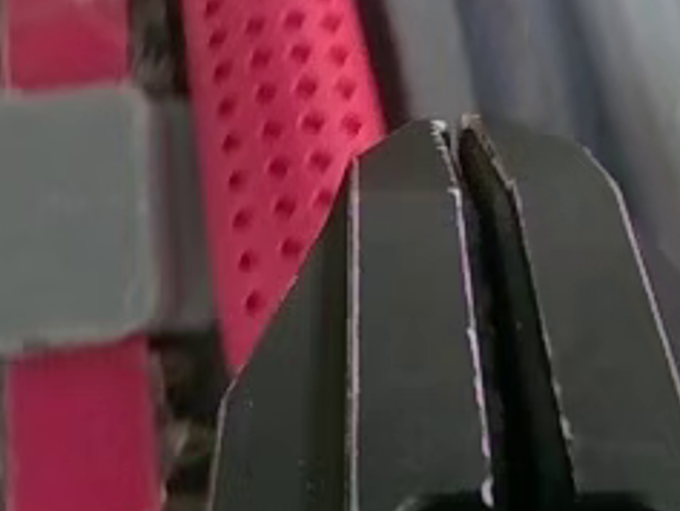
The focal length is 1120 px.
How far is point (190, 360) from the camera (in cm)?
13.0
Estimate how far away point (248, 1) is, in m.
0.146
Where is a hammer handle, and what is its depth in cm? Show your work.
Location: (276, 61)
Edge pixels: (188, 59), (361, 36)
Apparent size = √((361 - 188)² + (59 - 36)²) = 175 px
True size ≈ 2.3 cm
Depth = focal length × true size / apparent size = 1120 × 2.3 / 175 = 14.7 cm
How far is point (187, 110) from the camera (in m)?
0.143
